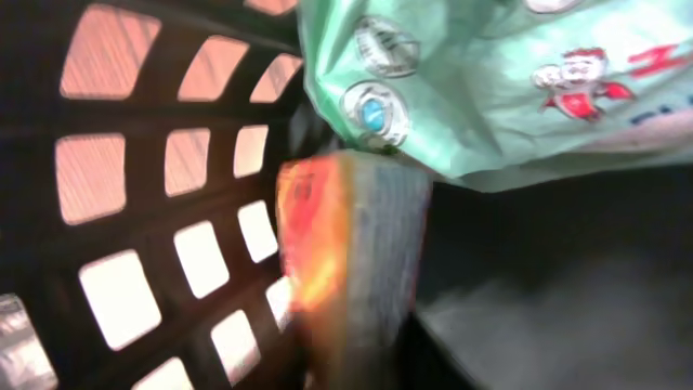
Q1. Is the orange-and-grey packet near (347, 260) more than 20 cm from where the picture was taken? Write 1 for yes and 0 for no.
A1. 0

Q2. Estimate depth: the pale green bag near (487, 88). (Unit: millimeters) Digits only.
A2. 66

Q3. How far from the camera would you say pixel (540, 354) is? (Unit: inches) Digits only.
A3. 4.7

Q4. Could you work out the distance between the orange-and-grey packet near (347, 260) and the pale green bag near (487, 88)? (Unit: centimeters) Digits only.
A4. 4.2

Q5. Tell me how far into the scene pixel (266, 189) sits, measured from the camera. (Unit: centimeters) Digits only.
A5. 12.4

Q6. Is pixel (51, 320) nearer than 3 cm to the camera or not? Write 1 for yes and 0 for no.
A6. 0

